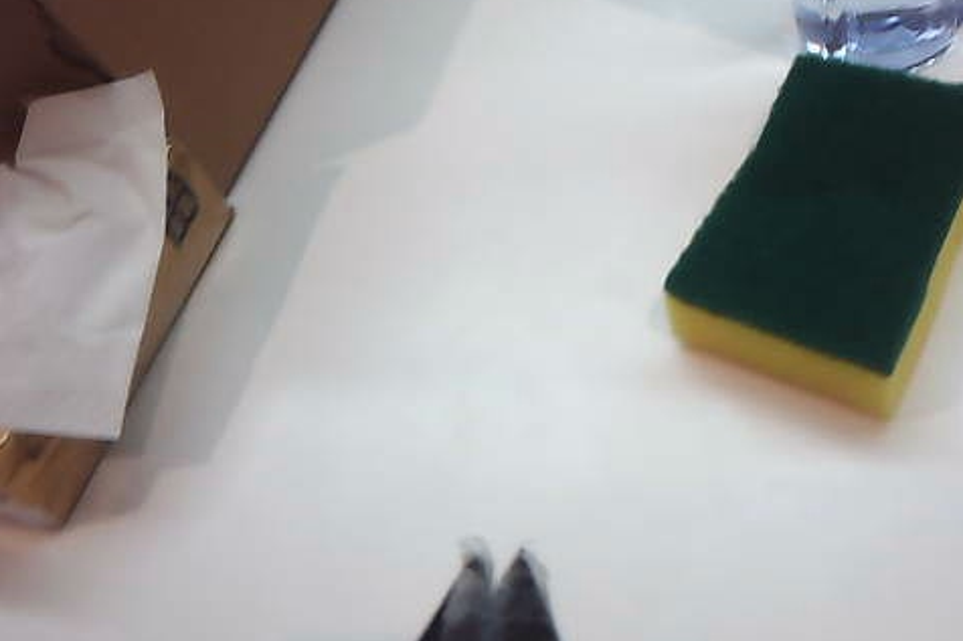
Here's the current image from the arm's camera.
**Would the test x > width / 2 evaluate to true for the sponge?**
yes

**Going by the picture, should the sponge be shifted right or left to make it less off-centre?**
left

